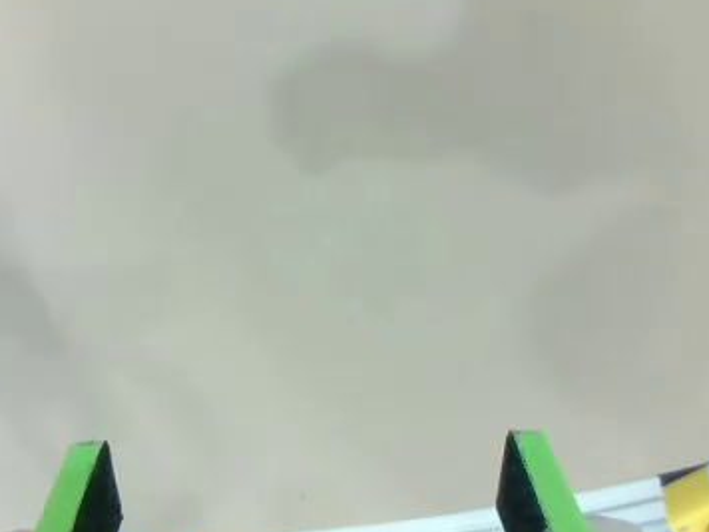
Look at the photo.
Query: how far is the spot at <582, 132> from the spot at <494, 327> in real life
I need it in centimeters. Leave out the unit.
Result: 9.2
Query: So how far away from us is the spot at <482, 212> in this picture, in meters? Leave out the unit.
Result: 0.273
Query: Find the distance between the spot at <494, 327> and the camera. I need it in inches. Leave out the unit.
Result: 11.9
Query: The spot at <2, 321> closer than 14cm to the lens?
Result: nope
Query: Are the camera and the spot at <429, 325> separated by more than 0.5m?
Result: nope
